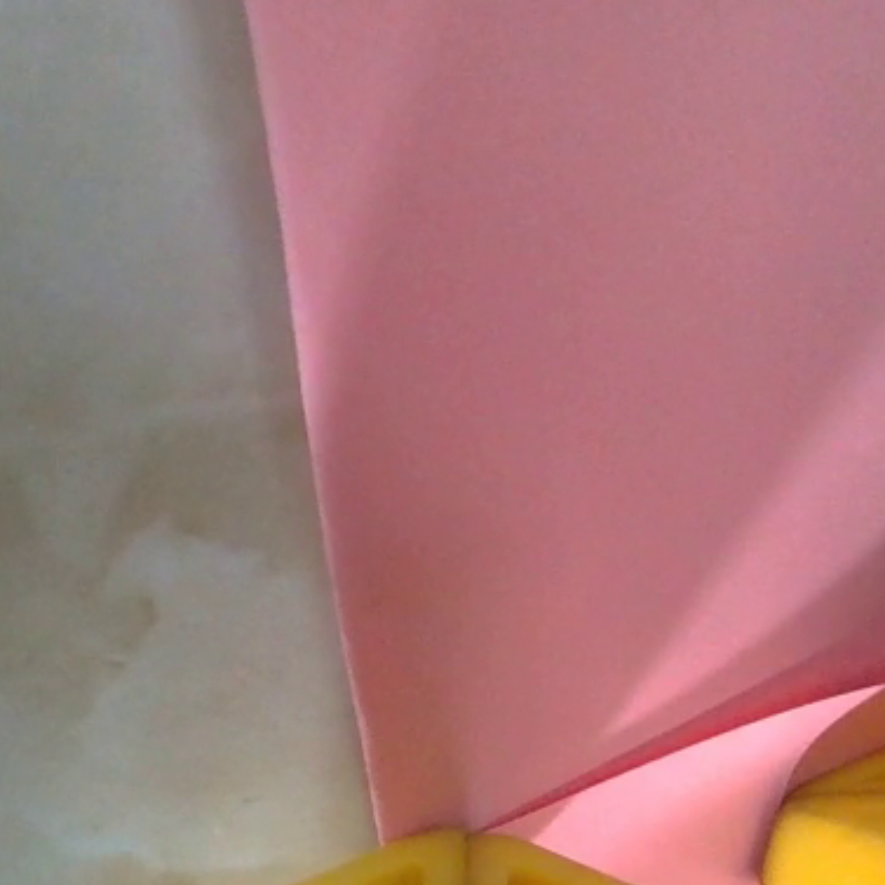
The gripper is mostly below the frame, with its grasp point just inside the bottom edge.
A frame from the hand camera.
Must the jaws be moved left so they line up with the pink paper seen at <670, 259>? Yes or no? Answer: No.
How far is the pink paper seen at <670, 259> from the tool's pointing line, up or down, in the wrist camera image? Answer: 0.058 m up.
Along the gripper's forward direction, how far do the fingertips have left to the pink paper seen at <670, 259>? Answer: 0.018 m.
